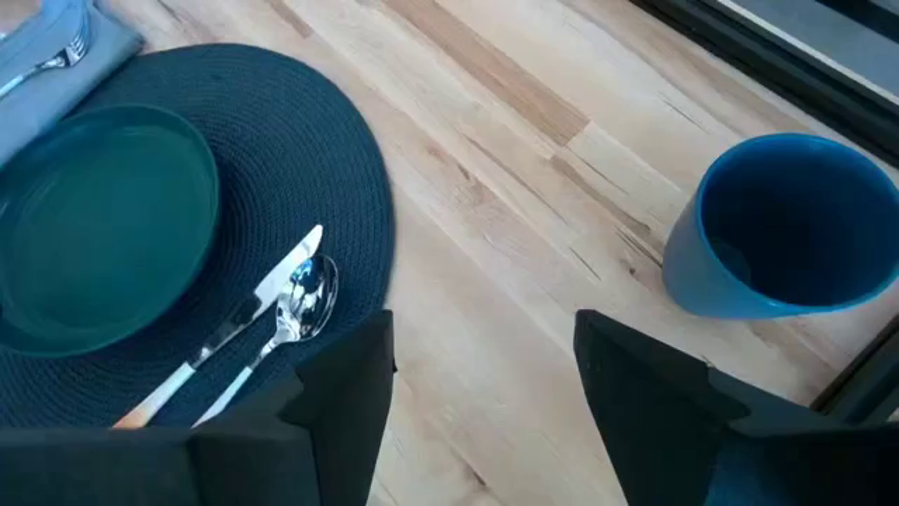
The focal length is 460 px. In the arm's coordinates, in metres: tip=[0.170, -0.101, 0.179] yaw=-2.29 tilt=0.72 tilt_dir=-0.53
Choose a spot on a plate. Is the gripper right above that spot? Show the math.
Plate: pixel (110, 183)
Going straight down, the gripper lands at: (511, 385)
Gap right in the picture: about -0.331 m
Gap up in the picture: about 0.165 m
Picture right, in the arm's axes = (cos(yaw), sin(yaw)) = (cos(-2.29), sin(-2.29)) = (-0.659, -0.752)
Picture up, in the arm's axes = (-sin(yaw), cos(yaw)) = (0.752, -0.659)
Move = gap right * picture right + gap up * picture up = -0.331 * (-0.659, -0.752) + 0.165 * (0.752, -0.659) = (0.342, 0.140) m
Goal = tip + move = (0.170, -0.101) + (0.342, 0.140) = (0.512, 0.039) m
Length of the move = sqrt(0.342^2 + 0.140^2) = 0.370 m
Lined up (within 0.02 m)? 0.370 >= 0.02, so no
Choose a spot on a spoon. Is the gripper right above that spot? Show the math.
Spoon: pixel (306, 297)
Going straight down, the gripper lands at: (511, 385)
Gap right in the picture: about -0.128 m
Gap up in the picture: about 0.054 m
Picture right, in the arm's axes = (cos(yaw), sin(yaw)) = (cos(-2.29), sin(-2.29)) = (-0.659, -0.752)
Picture up, in the arm's axes = (-sin(yaw), cos(yaw)) = (0.752, -0.659)
Move = gap right * picture right + gap up * picture up = -0.128 * (-0.659, -0.752) + 0.054 * (0.752, -0.659) = (0.125, 0.061) m
Goal = tip + move = (0.170, -0.101) + (0.125, 0.061) = (0.295, -0.040) m
Length of the move = sqrt(0.125^2 + 0.061^2) = 0.139 m
Lined up (within 0.02 m)? 0.139 >= 0.02, so no
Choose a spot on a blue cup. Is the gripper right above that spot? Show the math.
Blue cup: pixel (781, 248)
Going straight down, the gripper lands at: (511, 385)
Gap right in the picture: about 0.157 m
Gap up in the picture: about 0.072 m
Picture right, in the arm's axes = (cos(yaw), sin(yaw)) = (cos(-2.29), sin(-2.29)) = (-0.659, -0.752)
Picture up, in the arm's axes = (-sin(yaw), cos(yaw)) = (0.752, -0.659)
Move = gap right * picture right + gap up * picture up = 0.157 * (-0.659, -0.752) + 0.072 * (0.752, -0.659) = (-0.049, -0.166) m
Goal = tip + move = (0.170, -0.101) + (-0.049, -0.166) = (0.121, -0.267) m
Length of the move = sqrt((-0.049)^2 + (-0.166)^2) = 0.173 m
Lined up (within 0.02 m)? 0.173 >= 0.02, so no
